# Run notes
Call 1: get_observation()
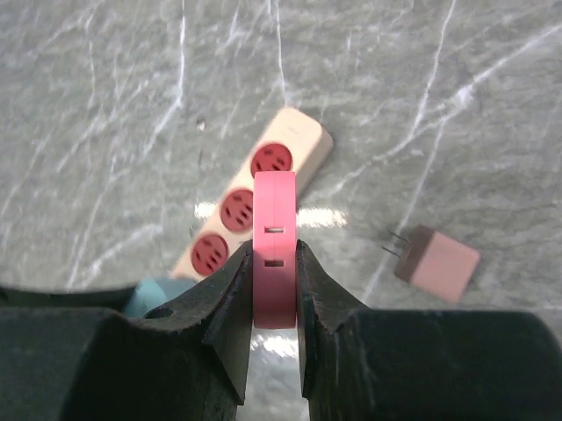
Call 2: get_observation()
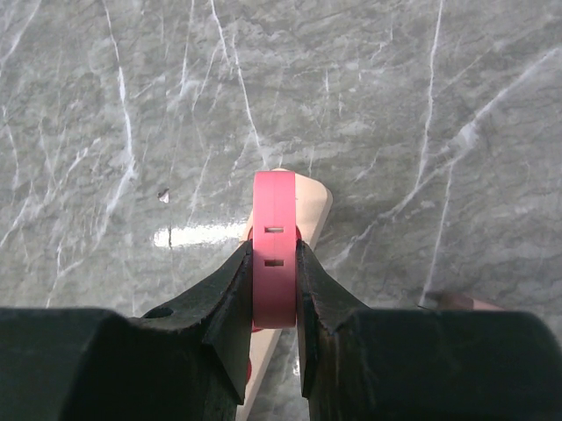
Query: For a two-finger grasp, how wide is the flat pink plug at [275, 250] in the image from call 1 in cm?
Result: The estimated width of the flat pink plug at [275, 250] in the image from call 1 is 1.6 centimetres.
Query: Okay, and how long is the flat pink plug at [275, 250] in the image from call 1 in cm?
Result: In real life, the flat pink plug at [275, 250] in the image from call 1 is about 6.1 centimetres long.
